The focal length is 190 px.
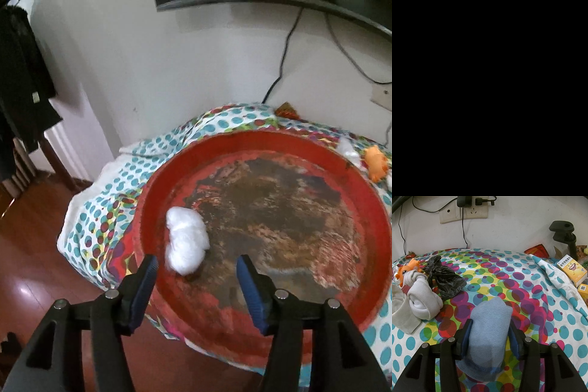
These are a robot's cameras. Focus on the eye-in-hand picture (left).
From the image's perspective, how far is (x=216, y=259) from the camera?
189 mm

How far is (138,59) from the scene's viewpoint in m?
0.45

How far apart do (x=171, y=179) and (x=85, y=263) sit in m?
0.31

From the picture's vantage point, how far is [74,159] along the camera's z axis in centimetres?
109.4

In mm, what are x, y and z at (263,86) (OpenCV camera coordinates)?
(174, -287, 398)

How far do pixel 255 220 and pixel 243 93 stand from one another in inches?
15.09

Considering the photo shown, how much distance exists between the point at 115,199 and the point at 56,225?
3.703 ft

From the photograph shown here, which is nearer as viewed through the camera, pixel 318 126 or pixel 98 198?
pixel 318 126

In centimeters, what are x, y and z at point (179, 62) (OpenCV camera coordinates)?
(-4.8, -38.4, 43.0)

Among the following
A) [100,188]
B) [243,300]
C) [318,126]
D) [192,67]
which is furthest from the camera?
[100,188]

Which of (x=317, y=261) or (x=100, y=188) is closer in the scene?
(x=317, y=261)

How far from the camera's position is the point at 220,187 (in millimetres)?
263

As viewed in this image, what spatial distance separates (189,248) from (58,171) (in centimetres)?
96.0

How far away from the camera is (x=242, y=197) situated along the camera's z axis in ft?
0.81

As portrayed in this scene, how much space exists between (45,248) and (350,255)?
5.101 feet

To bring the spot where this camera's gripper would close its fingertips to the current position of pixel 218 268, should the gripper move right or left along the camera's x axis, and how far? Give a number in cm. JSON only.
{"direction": "right", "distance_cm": 2.3}

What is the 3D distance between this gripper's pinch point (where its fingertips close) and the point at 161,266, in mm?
68

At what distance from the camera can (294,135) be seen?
276 millimetres

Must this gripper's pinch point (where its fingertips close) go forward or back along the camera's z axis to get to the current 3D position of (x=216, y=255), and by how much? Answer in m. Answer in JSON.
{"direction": "forward", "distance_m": 0.063}

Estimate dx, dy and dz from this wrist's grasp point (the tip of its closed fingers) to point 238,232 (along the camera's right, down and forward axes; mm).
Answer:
(49, -1, 80)

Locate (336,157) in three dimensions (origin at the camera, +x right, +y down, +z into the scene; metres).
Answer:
(0.227, -0.067, 0.232)

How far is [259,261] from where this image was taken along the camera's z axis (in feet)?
0.59

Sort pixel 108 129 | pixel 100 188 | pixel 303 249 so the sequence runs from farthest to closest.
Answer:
pixel 108 129, pixel 100 188, pixel 303 249

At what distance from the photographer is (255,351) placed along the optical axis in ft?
0.35

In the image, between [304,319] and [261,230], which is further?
[261,230]

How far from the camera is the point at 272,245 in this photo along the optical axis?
19.0 centimetres

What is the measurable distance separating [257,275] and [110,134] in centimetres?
87.0
